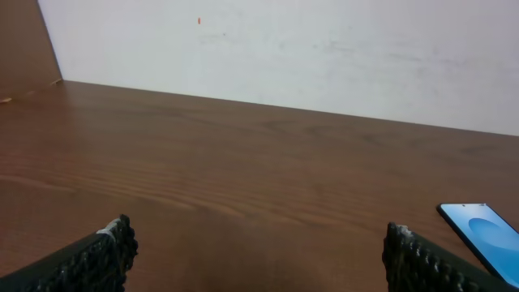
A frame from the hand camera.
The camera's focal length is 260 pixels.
- Could you tell me how far to the left or right the phone near (489, 235) is from the fingers (inches)? Reply in plain English.
- The arm's lateral step to align the jaws with the phone near (489, 235) is 11.0 in to the right.
- How much does the wrist need to advance for the fingertips to be even with the phone near (489, 235) (inches)? Reply in plain English.
- Along the gripper's pointing direction, the phone near (489, 235) lies ahead of the fingertips by 6.6 in.
